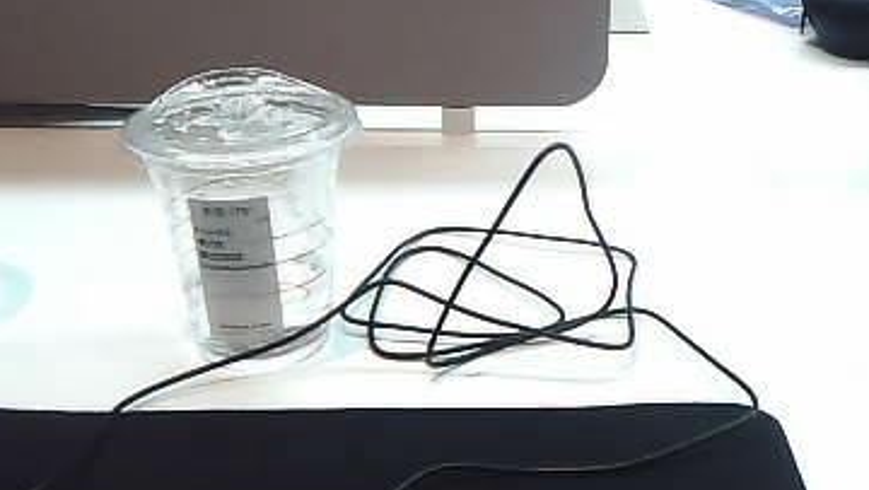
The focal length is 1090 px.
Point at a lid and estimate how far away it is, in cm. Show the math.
Position in the image: (228, 114)
Opposite edges: (131, 117), (353, 117)
Apparent size = 353 - 131 = 222 px
True size ≈ 9.3 cm
Distance from the camera = focal length * true size / apparent size = 1090 * 9.3 / 222 = 45.7 cm
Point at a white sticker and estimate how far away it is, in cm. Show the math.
Position in the image: (235, 235)
Opposite edges: (199, 268), (273, 259)
Apparent size = sqrt((273 - 199)^2 + (268 - 259)^2) = 75 px
True size ≈ 3.1 cm
Distance from the camera = focal length * true size / apparent size = 1090 * 3.1 / 75 = 45.1 cm
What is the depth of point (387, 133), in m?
0.758
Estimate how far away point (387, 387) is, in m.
0.464
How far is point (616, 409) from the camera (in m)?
0.440
